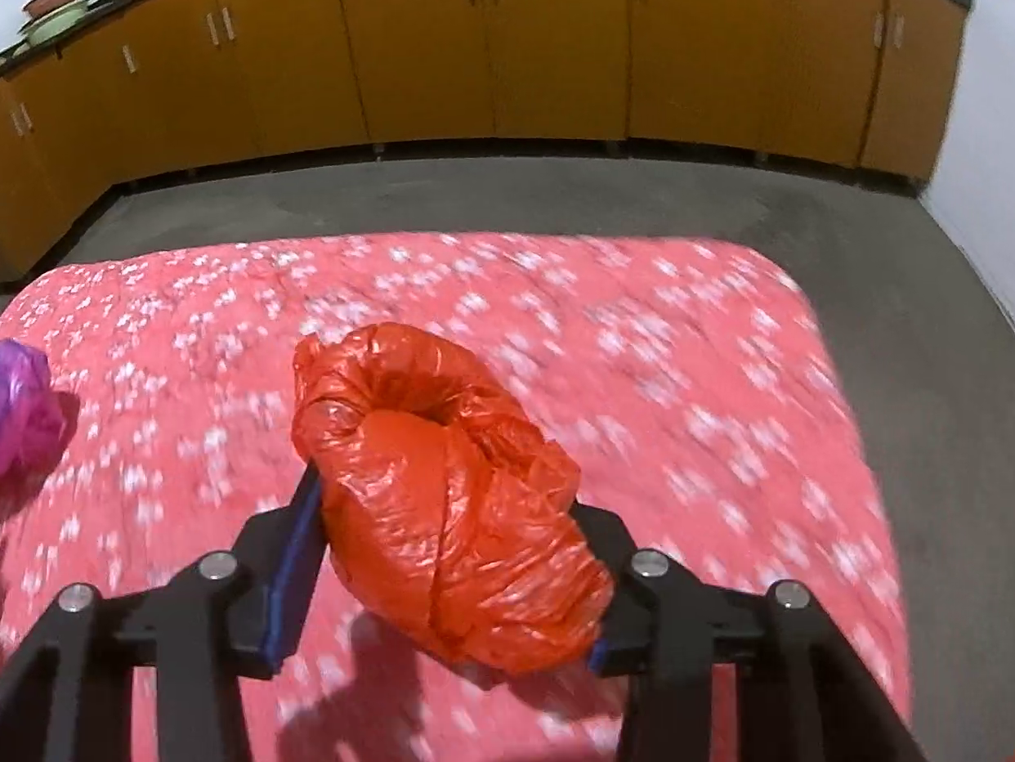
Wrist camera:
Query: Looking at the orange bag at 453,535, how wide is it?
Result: 50 mm
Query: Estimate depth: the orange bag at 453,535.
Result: 80 mm
